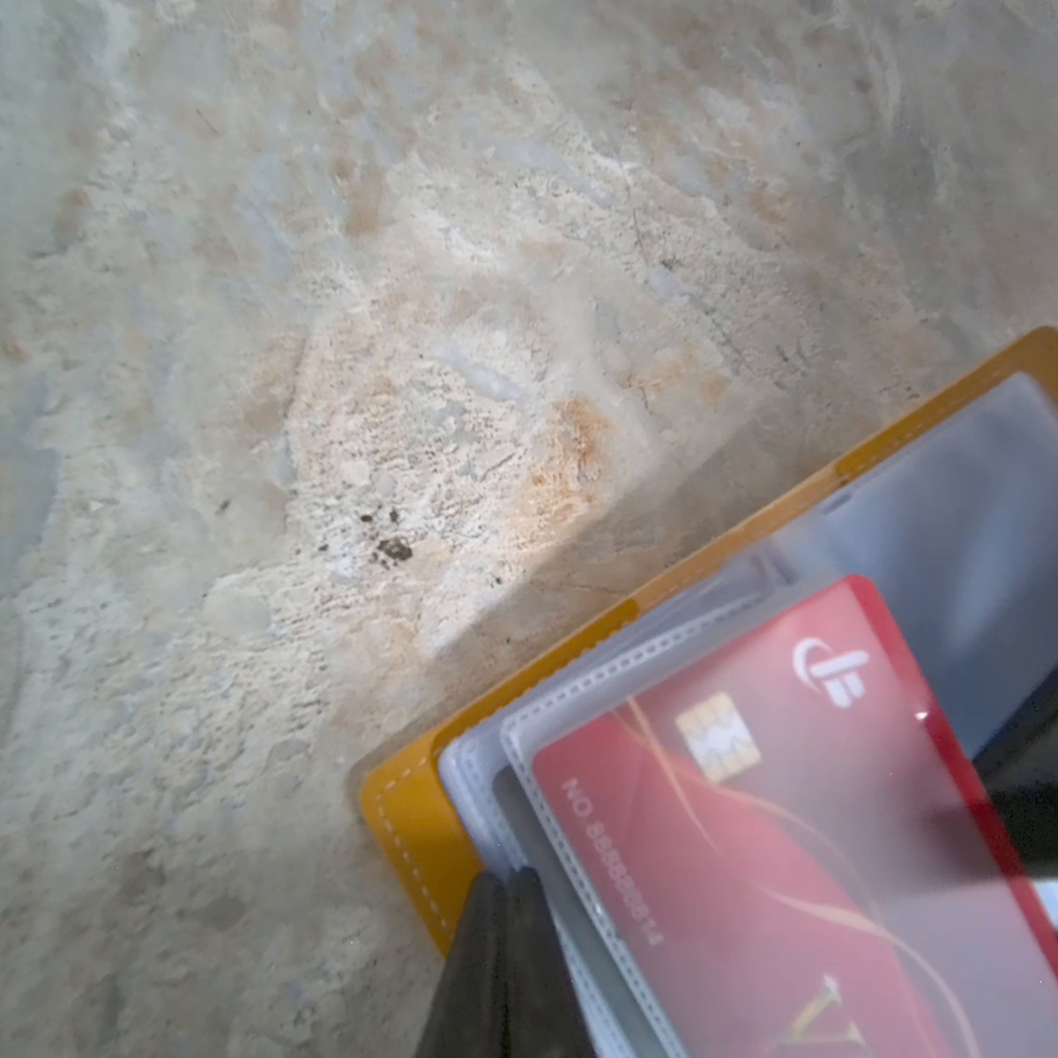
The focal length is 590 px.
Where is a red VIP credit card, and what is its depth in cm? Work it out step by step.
Position in the image: (782, 828)
Endpoints: (652, 989), (990, 810)
Size in pixels = √((990 − 652)² + (989 − 810)²) = 382 px
Real size ≈ 5.2 cm
Depth = focal length × real size / size in pixels = 590 × 5.2 / 382 = 8.0 cm
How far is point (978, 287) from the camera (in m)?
0.161
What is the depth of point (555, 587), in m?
0.115
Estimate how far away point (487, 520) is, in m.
0.114
